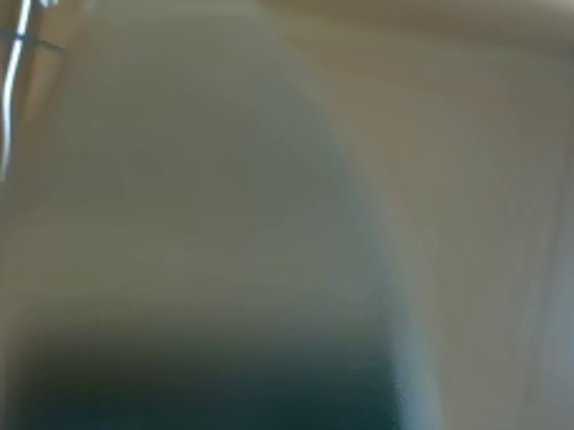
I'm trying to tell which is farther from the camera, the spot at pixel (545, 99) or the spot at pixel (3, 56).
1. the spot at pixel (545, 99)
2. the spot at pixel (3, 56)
1
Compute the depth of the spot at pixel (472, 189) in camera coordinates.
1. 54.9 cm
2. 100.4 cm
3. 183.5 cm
2
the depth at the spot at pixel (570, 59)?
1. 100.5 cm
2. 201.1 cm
1
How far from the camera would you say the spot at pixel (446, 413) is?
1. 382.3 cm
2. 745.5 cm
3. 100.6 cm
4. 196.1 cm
3
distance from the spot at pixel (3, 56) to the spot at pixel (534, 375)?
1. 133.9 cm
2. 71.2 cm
2
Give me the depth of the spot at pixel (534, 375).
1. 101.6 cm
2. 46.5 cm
1
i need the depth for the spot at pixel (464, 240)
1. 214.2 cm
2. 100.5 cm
2
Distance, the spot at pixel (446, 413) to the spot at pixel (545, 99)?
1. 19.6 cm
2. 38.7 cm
2
